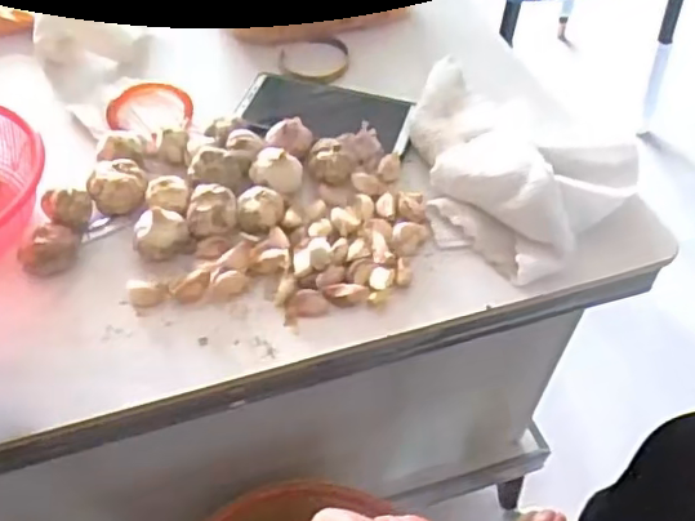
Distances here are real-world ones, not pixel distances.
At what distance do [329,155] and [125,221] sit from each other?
0.165 metres

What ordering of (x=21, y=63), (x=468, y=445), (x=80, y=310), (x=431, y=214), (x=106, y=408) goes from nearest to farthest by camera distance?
1. (x=106, y=408)
2. (x=80, y=310)
3. (x=431, y=214)
4. (x=21, y=63)
5. (x=468, y=445)

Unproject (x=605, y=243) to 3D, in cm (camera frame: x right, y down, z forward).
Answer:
(18.3, -1.2, 52.3)

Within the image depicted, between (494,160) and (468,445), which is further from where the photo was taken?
(468,445)

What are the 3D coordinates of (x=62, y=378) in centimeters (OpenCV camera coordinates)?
(-18.9, 7.8, 46.3)

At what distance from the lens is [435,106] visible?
59.8 cm

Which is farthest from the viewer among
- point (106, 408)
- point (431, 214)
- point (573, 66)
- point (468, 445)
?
point (573, 66)

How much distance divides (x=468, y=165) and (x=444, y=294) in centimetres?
9.9

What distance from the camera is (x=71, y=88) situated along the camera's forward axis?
65.1cm

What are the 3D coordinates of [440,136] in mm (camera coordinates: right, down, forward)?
(73, -99, 575)

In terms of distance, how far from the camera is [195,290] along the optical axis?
498mm

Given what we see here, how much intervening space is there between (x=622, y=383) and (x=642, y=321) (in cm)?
11.1

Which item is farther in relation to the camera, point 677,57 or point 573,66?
point 677,57

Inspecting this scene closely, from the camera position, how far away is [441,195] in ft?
1.821

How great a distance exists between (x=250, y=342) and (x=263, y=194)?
0.117 m

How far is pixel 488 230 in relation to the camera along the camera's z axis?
1.746ft

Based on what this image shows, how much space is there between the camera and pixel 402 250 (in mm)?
523

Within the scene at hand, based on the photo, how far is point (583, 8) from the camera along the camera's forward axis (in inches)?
56.75

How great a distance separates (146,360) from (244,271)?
0.302 ft

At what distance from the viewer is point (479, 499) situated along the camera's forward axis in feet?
3.592

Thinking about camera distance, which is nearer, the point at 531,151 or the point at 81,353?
the point at 81,353

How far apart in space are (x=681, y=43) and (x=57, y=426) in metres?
2.202

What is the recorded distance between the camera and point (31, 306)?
0.496 m
